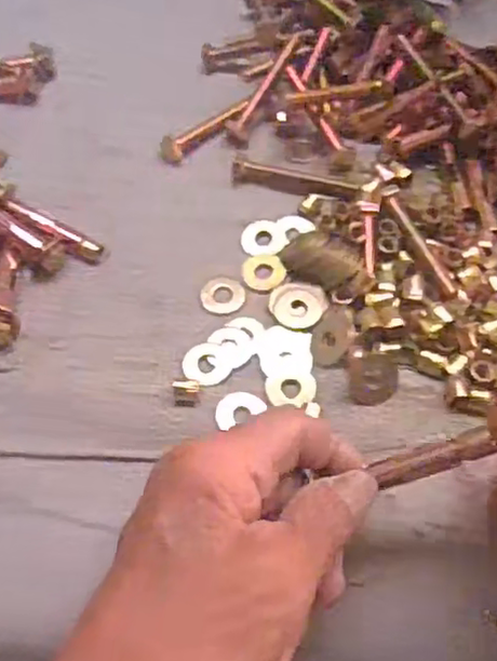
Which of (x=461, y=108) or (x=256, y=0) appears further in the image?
(x=256, y=0)

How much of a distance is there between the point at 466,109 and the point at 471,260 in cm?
8.5

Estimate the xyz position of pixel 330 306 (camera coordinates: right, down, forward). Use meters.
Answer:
(0.036, -0.011, 0.316)

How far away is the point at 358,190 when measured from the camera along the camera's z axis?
0.348 metres

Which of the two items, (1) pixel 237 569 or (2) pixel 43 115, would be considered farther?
(2) pixel 43 115

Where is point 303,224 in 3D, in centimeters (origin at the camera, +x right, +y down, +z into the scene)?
(2.6, -5.1, 34.4)

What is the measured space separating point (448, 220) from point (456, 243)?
0.014 metres

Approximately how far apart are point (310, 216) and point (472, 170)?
0.083m

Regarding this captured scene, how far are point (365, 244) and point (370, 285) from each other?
0.025 m

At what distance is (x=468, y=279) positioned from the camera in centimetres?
32.0

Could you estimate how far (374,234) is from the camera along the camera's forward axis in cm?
32.9

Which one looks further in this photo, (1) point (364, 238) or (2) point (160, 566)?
(1) point (364, 238)

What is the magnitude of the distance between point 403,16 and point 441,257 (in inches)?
5.45

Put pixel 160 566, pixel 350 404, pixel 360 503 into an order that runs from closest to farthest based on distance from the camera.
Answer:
pixel 160 566 < pixel 360 503 < pixel 350 404

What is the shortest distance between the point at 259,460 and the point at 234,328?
106 millimetres

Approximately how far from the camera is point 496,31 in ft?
1.263

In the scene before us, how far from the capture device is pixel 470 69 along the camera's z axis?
372 mm

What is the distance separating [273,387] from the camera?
30.0 centimetres

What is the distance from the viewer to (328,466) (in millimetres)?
245

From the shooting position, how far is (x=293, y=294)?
0.323 metres

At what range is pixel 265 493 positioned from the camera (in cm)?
21.9

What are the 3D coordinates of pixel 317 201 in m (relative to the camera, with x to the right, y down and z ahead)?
(0.033, -0.063, 0.346)

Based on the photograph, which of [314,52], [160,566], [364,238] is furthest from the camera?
[314,52]
